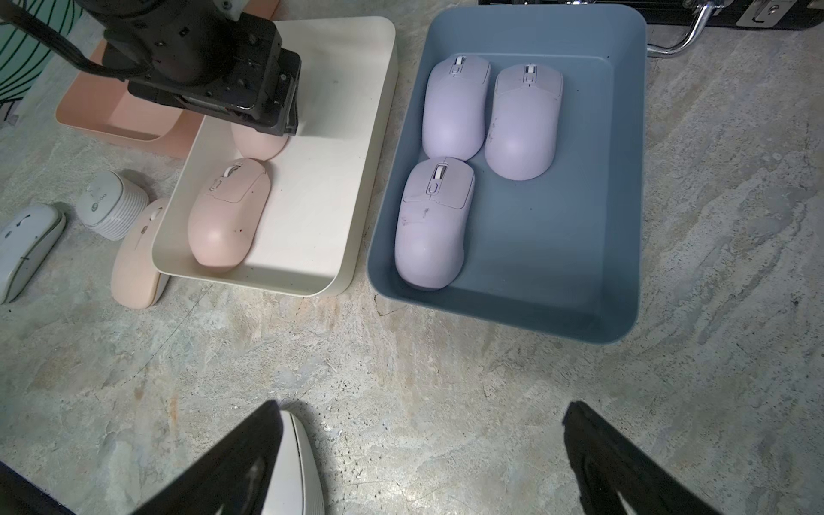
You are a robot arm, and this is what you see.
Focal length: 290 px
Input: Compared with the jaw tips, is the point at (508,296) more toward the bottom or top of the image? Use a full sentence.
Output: The point at (508,296) is nearer the top of the image than the jaw tips.
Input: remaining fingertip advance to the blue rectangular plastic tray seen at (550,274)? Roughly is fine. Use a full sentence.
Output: The remaining forward travel before the fingers are even with the blue rectangular plastic tray seen at (550,274) is 144mm.
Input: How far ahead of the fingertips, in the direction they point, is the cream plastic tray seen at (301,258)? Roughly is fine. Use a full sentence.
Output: Only counting the approach direction, the cream plastic tray seen at (301,258) is forward of the fingertip plane by 187mm.
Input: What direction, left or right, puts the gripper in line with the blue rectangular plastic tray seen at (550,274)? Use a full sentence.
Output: Compared with the jaws, the blue rectangular plastic tray seen at (550,274) is off to the right.
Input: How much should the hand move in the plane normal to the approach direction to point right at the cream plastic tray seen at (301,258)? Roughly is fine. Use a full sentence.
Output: Aligning the claw with the cream plastic tray seen at (301,258) in the tool frame takes 115mm left and 40mm down.
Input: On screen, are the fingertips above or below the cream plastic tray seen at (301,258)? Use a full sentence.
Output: In the image, the fingertips are below the cream plastic tray seen at (301,258).
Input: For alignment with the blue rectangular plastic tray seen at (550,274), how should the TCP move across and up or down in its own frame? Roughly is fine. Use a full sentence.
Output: The in-plane displacement from the gripper axis to the blue rectangular plastic tray seen at (550,274) amounts to 107mm right and 31mm down.
